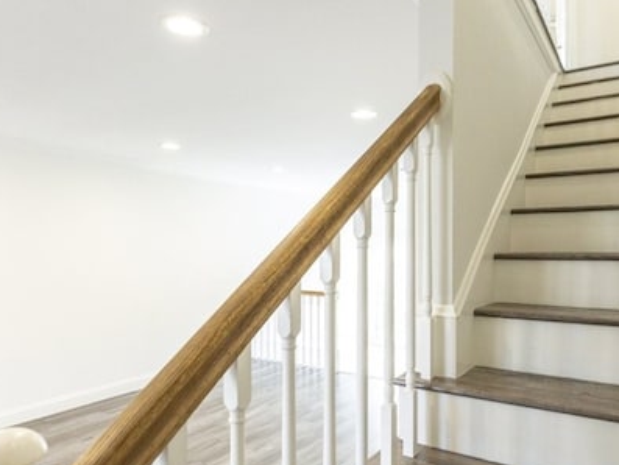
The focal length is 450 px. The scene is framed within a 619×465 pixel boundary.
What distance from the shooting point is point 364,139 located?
357 centimetres

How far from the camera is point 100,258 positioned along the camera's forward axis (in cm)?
452

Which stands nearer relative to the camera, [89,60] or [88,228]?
[89,60]

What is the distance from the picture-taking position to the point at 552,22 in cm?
282

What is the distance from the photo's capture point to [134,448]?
56 centimetres

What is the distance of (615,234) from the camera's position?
1.57 m

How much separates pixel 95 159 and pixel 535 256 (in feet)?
13.4

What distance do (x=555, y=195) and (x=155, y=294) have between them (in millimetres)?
4164

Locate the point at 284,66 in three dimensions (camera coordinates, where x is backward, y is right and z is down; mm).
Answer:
(-2114, -98, -754)

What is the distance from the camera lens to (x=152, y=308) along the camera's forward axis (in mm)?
4960

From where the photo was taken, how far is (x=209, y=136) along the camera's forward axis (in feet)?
11.7

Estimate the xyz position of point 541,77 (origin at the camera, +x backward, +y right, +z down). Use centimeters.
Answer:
(-247, 135, -90)

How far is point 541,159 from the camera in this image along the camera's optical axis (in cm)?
218

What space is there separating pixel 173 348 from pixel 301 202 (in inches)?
105

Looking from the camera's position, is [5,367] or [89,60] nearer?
[89,60]

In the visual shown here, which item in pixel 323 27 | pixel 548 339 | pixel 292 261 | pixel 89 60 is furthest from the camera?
pixel 89 60

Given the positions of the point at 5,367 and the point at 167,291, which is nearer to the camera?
the point at 5,367

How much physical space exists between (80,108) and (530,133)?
2.59m

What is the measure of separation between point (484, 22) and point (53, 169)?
3.84 m

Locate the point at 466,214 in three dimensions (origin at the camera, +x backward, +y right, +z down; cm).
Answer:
(-141, 52, -6)

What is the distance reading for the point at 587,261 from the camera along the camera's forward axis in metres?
1.43

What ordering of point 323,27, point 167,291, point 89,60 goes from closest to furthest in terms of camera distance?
point 323,27 → point 89,60 → point 167,291

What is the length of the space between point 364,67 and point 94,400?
13.0ft
